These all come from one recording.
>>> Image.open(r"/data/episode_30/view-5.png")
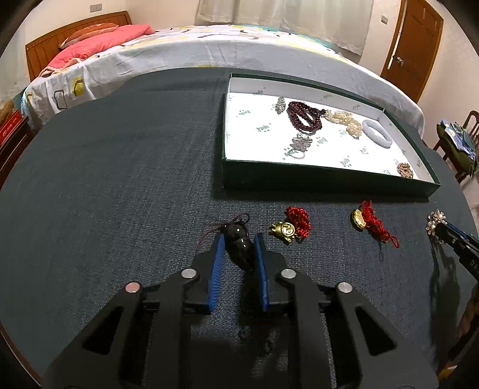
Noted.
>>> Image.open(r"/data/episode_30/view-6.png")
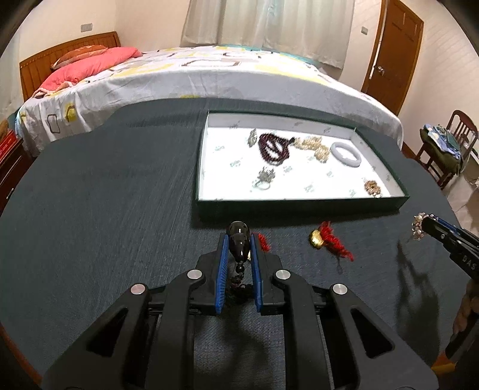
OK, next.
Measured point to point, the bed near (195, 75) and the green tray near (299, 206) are 501 mm apart.
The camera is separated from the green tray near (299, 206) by 183 mm.
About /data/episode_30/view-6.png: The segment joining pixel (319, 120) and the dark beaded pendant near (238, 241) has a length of 327 mm.
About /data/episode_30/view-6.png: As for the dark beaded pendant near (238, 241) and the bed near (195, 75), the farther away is the bed.
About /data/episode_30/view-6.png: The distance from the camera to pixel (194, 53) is 898 mm.
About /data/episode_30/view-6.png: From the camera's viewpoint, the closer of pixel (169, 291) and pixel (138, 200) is pixel (169, 291).
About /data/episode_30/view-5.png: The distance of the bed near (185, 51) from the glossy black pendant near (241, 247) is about 550 mm.
